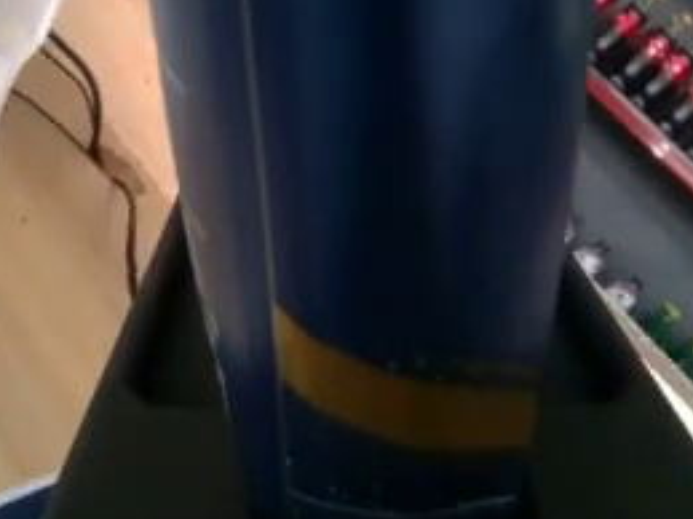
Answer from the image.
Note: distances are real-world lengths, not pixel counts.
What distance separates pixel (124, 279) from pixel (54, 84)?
189 mm
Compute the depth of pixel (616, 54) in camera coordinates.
1840 mm
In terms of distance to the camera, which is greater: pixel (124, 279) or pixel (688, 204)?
pixel (688, 204)
